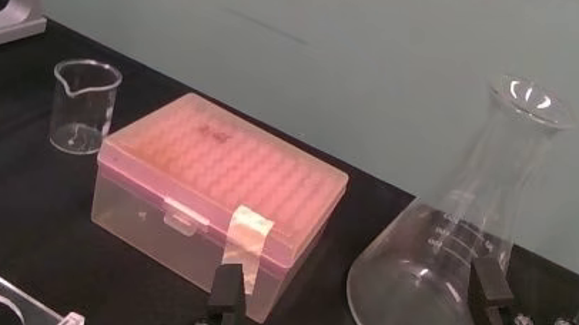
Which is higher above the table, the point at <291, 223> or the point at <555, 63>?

the point at <555, 63>

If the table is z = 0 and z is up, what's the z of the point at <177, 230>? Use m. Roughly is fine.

0.03 m

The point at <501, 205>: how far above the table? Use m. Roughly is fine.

0.10 m

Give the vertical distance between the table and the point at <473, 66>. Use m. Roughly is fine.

0.03 m

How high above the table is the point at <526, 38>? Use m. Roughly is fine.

0.09 m

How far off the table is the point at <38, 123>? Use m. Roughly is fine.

0.00 m

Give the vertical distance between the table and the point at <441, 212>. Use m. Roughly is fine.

0.08 m

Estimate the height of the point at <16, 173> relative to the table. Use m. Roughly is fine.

0.00 m

